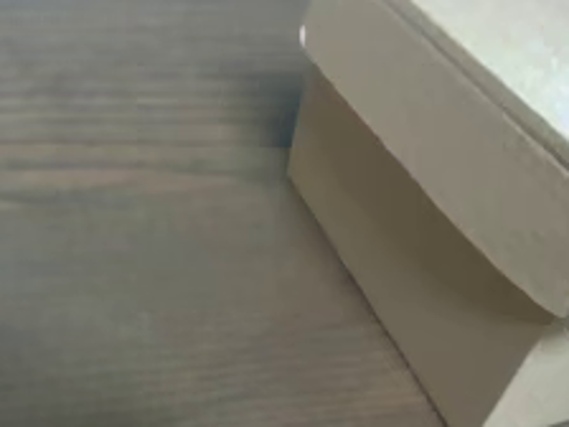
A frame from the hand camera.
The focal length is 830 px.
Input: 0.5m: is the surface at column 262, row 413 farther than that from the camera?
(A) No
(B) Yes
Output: (A) No
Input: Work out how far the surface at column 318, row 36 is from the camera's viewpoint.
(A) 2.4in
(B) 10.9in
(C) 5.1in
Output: (B) 10.9in
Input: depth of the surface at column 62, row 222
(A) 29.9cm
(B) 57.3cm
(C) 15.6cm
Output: (A) 29.9cm
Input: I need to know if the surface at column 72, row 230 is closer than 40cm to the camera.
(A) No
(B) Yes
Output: (B) Yes
